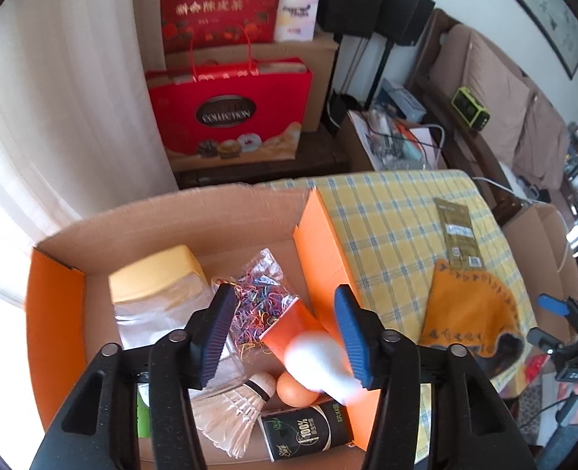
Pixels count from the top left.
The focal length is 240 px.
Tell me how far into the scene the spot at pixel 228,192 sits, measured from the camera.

The camera sees the spot at pixel 228,192 at a depth of 18.7 cm.

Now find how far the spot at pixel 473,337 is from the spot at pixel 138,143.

The direct distance between the spot at pixel 138,143 and the spot at pixel 473,337 works out to 51.5 cm.

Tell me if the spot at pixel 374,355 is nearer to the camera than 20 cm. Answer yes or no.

Yes

